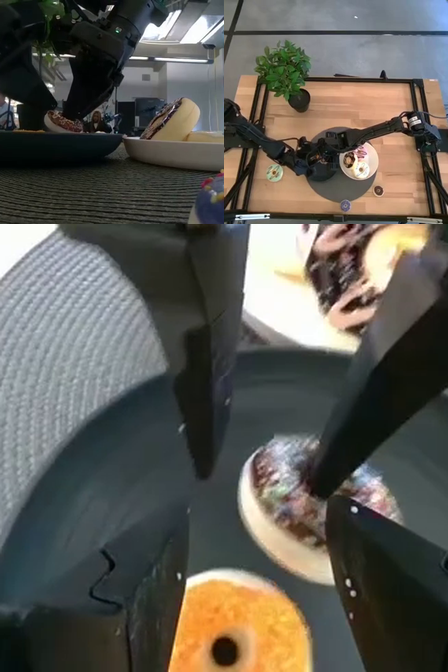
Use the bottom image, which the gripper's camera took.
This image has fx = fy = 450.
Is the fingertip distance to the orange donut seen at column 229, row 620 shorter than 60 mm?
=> Yep.
